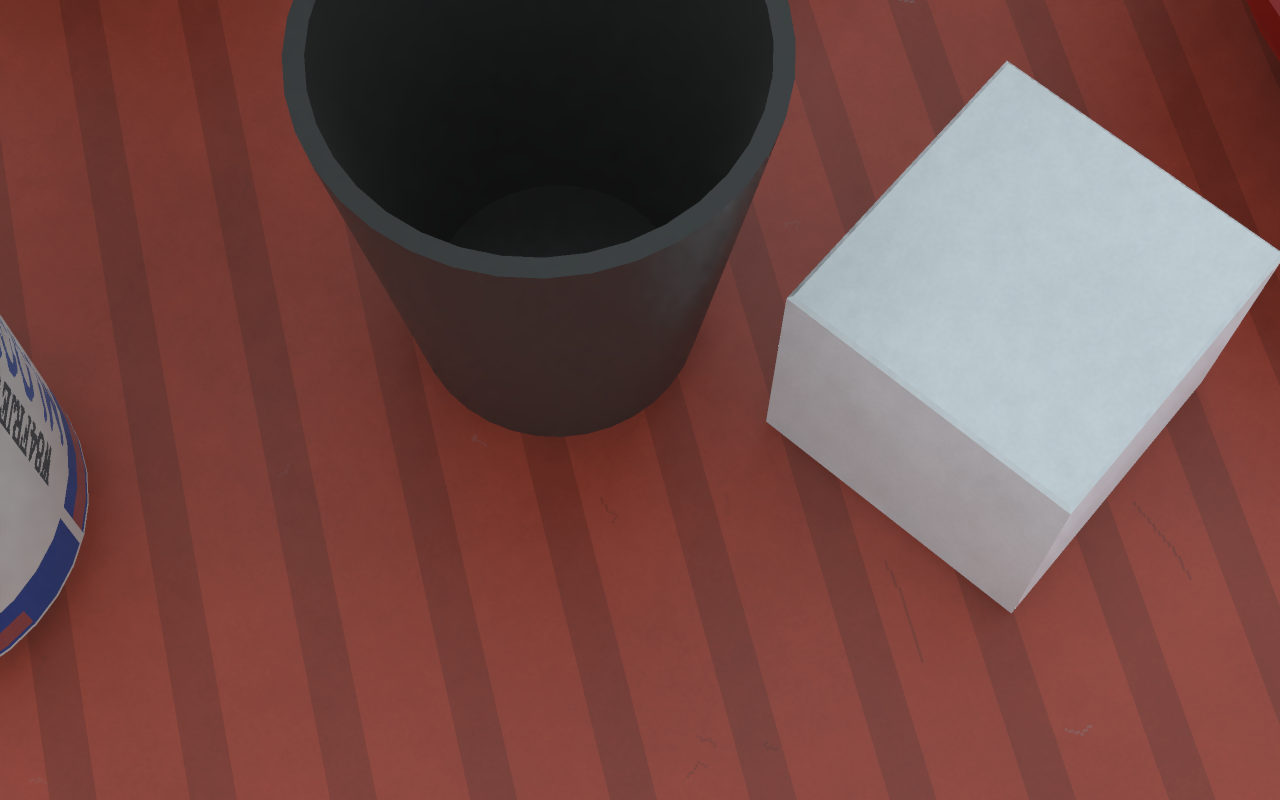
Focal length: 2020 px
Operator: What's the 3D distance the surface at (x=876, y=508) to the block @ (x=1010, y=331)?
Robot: Approx. 5.1 cm.
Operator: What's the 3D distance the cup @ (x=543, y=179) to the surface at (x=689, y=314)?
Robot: Approx. 5.8 cm.
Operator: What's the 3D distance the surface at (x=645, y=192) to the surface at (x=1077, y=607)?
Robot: Approx. 9.9 cm.
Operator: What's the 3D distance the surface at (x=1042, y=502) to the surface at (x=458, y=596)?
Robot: Approx. 9.7 cm.
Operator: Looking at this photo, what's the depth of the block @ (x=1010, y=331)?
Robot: Approx. 29.1 cm.
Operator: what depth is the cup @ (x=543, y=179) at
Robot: Approx. 34.9 cm.
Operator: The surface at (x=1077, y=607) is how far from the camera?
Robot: Approx. 32.6 cm.
